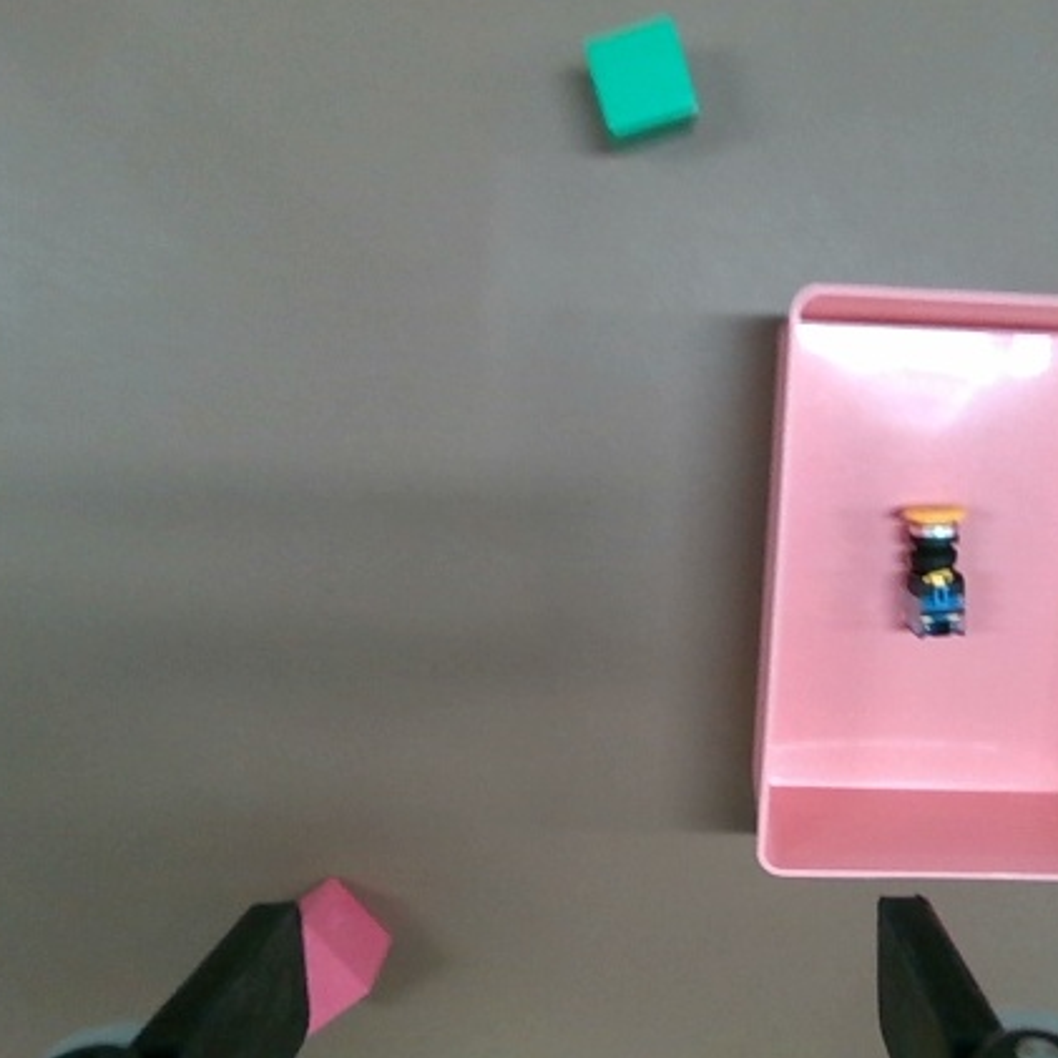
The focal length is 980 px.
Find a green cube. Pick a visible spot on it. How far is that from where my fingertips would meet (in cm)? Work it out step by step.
Where the fingertips would meet: at (592, 913), depth: about 16.4 cm
Green cube: at (637, 64), depth: about 51.4 cm
Ahead = object depth - fingertip depth = 51.4 - 16.4 = 35.0 cm
Right of the fingertips: about 0.0 cm
Down from the fingertips: about -32.3 cm
Total distance = sqrt(ahead^2 + right^2 + down^2) = sqrt(35.0^2 + 0.0^2 + (-32.3)^2) = 47.6 cm
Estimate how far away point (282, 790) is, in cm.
63.7
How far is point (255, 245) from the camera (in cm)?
57.0
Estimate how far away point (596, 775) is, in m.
0.641
